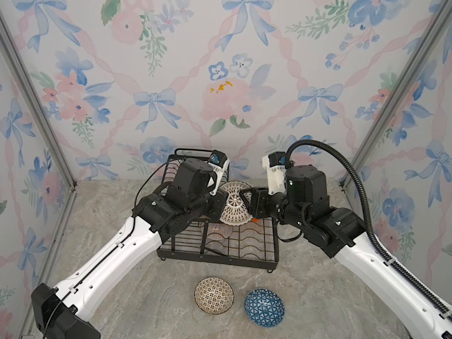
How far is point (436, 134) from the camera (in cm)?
82.0
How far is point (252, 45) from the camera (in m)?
0.86
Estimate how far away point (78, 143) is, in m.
1.11
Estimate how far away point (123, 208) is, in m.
1.14
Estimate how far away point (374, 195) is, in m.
1.09
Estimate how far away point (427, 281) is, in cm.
84.0
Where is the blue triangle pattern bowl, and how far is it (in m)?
(264, 306), 0.883 m
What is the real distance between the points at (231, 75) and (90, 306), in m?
0.81
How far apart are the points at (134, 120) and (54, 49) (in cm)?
31.3
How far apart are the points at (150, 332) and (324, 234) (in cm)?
58.5
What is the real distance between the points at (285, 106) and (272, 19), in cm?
27.9
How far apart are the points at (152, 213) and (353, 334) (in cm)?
73.3
